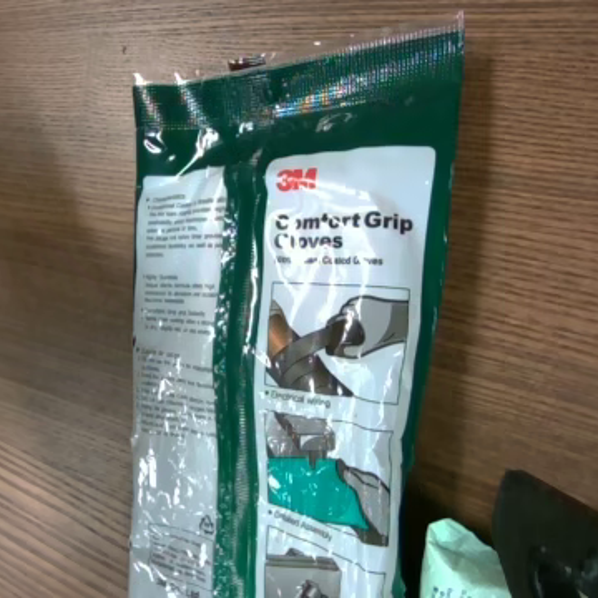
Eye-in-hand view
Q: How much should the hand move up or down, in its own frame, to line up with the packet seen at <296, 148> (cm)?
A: It's 3.8 centimetres up.
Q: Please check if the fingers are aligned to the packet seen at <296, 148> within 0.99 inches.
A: No
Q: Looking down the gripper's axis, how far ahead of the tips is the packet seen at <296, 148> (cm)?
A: Close to 13.8 centimetres.
